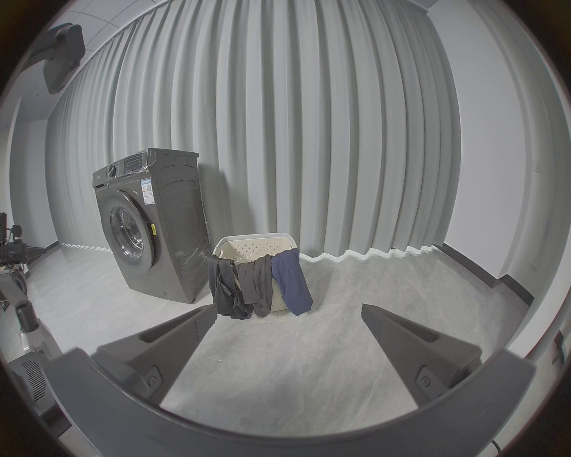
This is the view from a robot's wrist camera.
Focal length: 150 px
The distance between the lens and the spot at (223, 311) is 24.5 inches.
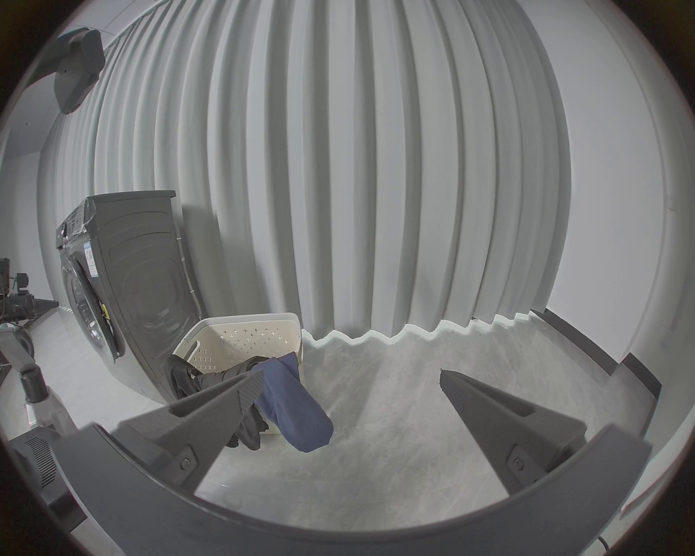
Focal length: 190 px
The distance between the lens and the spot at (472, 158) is 28.3 inches.
